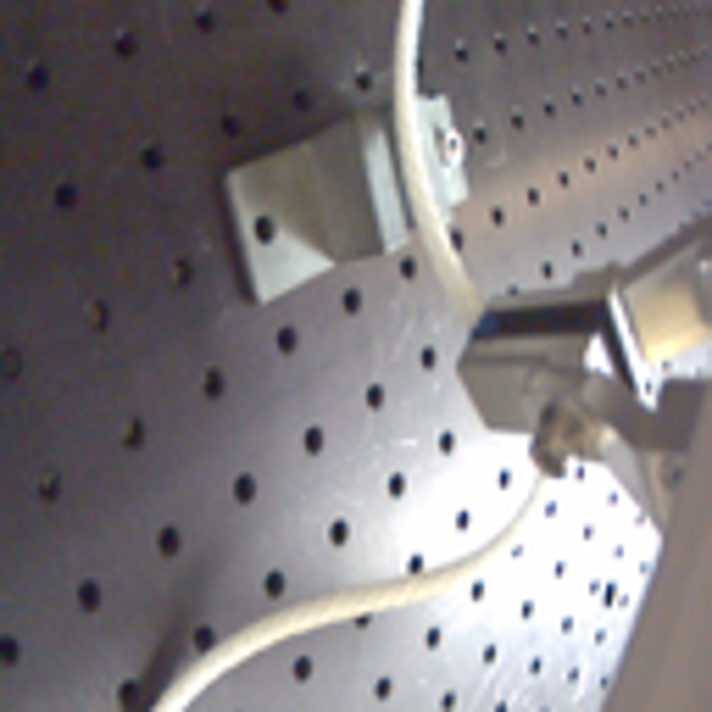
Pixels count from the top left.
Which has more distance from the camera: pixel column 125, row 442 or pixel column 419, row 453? pixel column 419, row 453
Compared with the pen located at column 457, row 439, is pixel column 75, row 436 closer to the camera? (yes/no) No pen in this image.
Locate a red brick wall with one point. Red brick wall not visible.
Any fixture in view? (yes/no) Yes.
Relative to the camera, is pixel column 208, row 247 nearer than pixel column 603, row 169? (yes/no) Yes.
